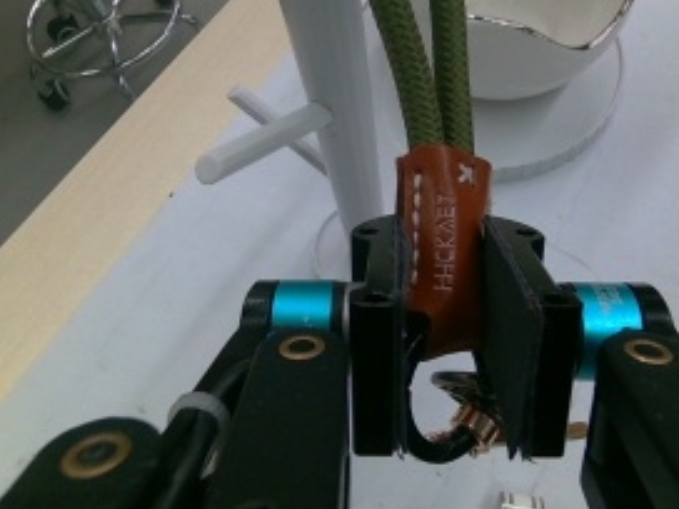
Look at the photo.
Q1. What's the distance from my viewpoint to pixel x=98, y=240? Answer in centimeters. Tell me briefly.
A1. In camera coordinates, pixel x=98, y=240 has a depth of 33.5 centimeters.

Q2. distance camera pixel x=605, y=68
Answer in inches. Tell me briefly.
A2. From the lens, pixel x=605, y=68 is about 11.7 inches away.

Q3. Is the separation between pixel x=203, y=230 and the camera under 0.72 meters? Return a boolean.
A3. True

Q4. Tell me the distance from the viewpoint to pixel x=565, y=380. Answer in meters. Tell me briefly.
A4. Pixel x=565, y=380 sits 0.077 meters from the camera.

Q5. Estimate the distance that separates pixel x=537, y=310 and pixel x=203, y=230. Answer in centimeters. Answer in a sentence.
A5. The segment joining pixel x=537, y=310 and pixel x=203, y=230 has a length of 25.4 centimeters.

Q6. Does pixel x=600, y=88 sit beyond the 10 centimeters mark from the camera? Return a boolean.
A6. True

